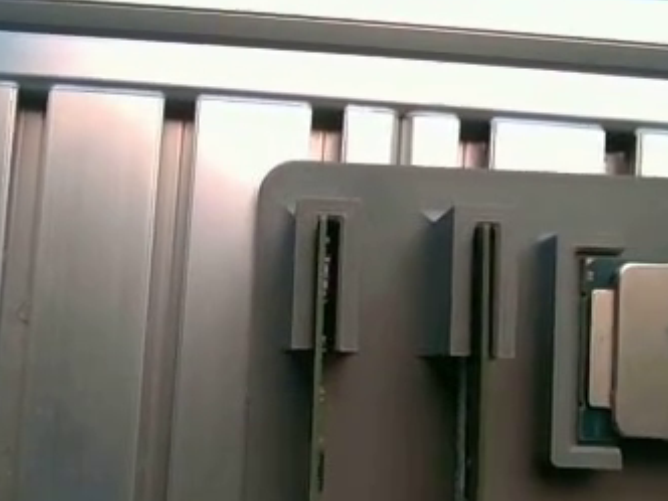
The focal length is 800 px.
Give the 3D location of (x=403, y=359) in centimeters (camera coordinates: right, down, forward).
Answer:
(1.8, 2.8, 20.4)

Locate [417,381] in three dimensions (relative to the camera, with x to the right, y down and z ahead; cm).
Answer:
(2.1, 3.4, 20.4)

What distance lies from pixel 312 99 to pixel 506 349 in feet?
0.281

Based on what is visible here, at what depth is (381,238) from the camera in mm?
209

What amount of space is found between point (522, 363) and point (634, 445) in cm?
3.6

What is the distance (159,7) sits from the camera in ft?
0.721

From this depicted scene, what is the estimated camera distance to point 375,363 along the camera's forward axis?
0.204m

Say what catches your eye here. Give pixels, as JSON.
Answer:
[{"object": "ram", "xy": [318, 427]}]

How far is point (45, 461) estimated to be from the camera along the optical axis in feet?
0.651

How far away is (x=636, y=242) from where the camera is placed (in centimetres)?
21.5

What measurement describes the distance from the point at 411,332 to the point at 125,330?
7.5 centimetres

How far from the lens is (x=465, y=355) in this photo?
184 mm

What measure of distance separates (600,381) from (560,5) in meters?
0.105

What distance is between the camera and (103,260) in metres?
0.208

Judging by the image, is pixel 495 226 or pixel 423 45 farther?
pixel 423 45

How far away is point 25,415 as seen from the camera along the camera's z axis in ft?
0.655

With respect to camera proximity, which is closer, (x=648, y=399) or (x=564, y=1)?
(x=648, y=399)

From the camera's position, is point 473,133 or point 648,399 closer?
point 648,399
